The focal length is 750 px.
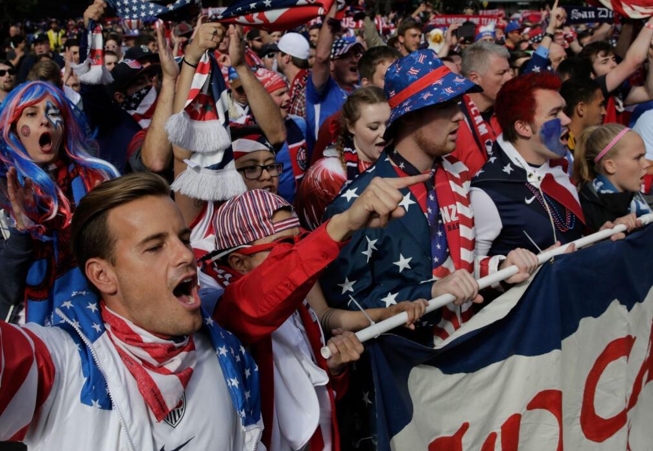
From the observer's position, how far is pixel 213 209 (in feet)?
11.8

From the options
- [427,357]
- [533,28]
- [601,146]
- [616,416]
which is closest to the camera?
[427,357]

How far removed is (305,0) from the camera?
13.0ft

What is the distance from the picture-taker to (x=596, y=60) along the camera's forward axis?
23.0ft

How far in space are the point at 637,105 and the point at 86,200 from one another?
19.0 feet

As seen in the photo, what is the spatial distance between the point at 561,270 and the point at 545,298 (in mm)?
162

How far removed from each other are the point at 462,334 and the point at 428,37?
27.2 feet

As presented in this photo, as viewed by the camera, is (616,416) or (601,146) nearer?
(616,416)

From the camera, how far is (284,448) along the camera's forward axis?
243 cm

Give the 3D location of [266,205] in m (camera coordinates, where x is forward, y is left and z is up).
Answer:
(2.63, 0.21, 0.07)

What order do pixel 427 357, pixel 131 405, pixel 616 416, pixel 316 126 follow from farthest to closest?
1. pixel 316 126
2. pixel 616 416
3. pixel 427 357
4. pixel 131 405

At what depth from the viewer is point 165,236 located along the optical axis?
195cm

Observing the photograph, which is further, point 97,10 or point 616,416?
point 97,10

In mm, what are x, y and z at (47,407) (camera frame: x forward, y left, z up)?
(1812, 680, -443)

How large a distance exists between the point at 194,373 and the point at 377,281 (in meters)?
1.19

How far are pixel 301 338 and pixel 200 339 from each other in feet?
1.56

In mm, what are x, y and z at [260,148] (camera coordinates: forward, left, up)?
(3992, 356, 415)

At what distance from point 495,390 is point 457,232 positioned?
675 mm

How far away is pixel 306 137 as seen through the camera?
230 inches

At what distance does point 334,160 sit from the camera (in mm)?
4370

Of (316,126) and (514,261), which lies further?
(316,126)

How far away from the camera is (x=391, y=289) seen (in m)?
3.05

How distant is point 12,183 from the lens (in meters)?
2.62
